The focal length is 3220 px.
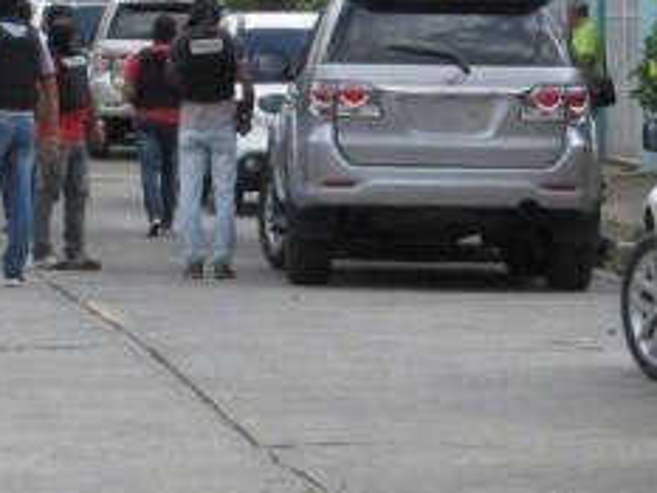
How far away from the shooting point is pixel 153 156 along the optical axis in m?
23.1

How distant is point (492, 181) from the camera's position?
18.5m

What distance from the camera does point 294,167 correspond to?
18.8m

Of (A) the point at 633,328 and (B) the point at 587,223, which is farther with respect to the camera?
(B) the point at 587,223

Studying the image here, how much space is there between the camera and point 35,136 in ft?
62.5

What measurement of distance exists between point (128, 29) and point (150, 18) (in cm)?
34

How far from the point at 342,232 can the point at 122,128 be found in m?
18.2

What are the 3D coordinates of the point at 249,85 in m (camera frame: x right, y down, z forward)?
(-0.50, -1.01, 20.26)

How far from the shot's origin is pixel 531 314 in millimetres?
17739

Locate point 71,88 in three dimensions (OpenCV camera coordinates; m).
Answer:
(-1.66, -1.02, 20.86)

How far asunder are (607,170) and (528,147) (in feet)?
42.5

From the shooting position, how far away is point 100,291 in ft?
61.6

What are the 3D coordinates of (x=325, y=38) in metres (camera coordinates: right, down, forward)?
(-0.02, -1.21, 18.62)

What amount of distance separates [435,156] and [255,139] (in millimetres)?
7795

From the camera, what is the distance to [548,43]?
18.7m

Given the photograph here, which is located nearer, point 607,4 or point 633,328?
point 633,328

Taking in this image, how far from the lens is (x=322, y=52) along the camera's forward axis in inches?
733

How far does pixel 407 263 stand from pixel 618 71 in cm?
1223

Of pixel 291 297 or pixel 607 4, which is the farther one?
pixel 607 4

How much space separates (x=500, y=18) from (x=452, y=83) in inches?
20.2

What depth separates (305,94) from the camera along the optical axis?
61.4ft

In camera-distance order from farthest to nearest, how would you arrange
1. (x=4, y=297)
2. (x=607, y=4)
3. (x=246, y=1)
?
(x=246, y=1) → (x=607, y=4) → (x=4, y=297)

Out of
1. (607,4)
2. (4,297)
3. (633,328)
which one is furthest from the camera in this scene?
(607,4)
